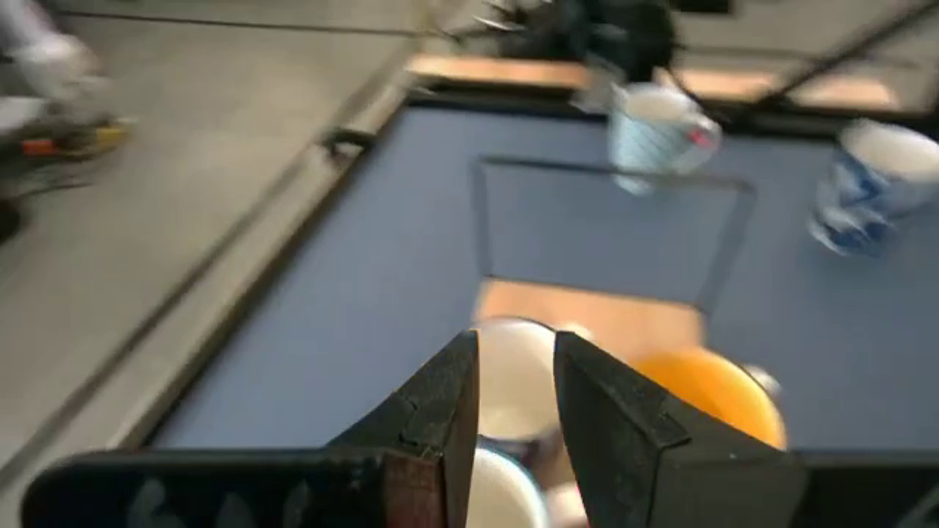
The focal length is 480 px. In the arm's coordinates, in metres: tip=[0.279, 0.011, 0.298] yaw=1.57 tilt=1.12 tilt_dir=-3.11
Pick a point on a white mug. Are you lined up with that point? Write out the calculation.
White mug: pixel (506, 360)
Going straight down, the gripper lands: below the image
Gap right in the image ≈ 0.000 m
Gap up in the image ≈ 0.105 m
Image right, in the arm's axes = (cos(yaw), sin(yaw)) = (cos(1.57), sin(1.57)) = (0.001, 1.000)
Image up, in the arm's axes = (-sin(yaw), cos(yaw)) = (-1.000, 0.001)
Move = gap right * image right + gap up * image up = 0.000 * (0.001, 1.000) + 0.105 * (-1.000, 0.001) = (-0.105, 0.000) m
Target = tip + move = (0.279, 0.011) + (-0.105, 0.000) = (0.174, 0.011) m
Distance to move = sqrt((-0.105)^2 + 0.000^2) = 0.105 m
Lined up (within 0.02 m)? 0.105 >= 0.02, so no
